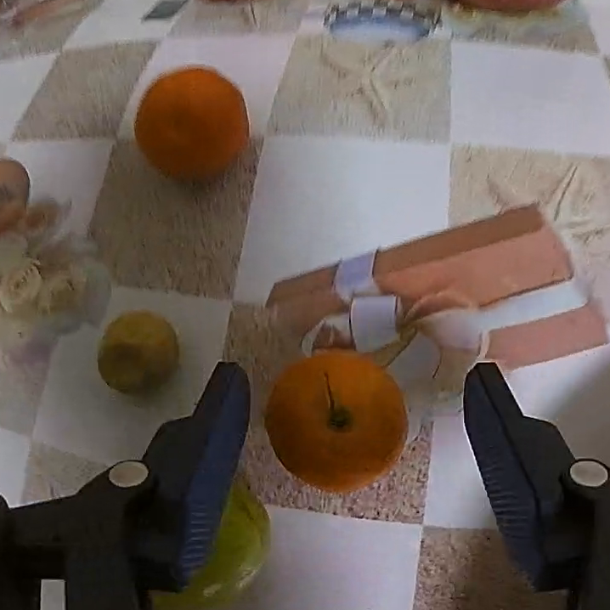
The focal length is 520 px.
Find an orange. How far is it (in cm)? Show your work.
Pixel: (337, 410)
Edges: (286, 369), (386, 470)
Span in pixels = sqrt((386 - 286)^2 + (470 - 369)^2) = 142 px
True span ≈ 3.6 cm
Distance = focal length * true span / span in pixels = 520 * 3.6 / 142 = 13.2 cm
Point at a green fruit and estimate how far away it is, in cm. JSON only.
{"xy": [238, 556], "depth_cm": 10.7}
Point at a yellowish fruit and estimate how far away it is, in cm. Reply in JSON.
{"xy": [139, 346], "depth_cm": 14.1}
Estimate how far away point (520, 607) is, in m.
0.116
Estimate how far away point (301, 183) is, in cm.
18.0
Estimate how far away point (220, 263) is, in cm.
17.2
